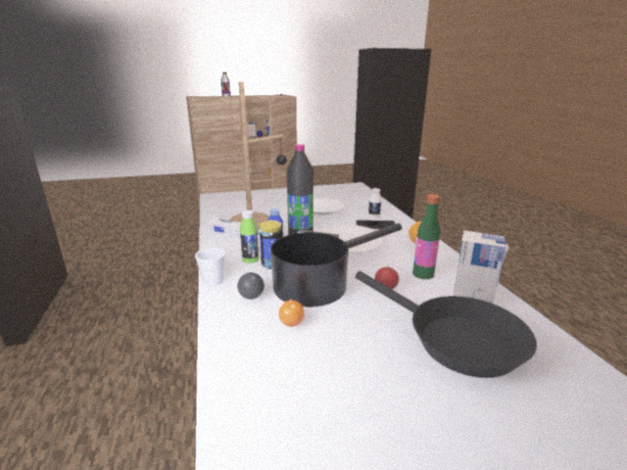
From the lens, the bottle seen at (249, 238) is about 1124 millimeters away.
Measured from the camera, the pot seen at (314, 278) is 914 millimeters away.
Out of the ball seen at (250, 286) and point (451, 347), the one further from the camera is the ball seen at (250, 286).
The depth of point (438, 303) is 904 millimeters.
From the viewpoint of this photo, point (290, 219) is 1297 millimeters away.
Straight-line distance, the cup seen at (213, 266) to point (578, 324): 2216 millimeters.
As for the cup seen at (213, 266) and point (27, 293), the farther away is point (27, 293).
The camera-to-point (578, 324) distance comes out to 2241 millimeters.
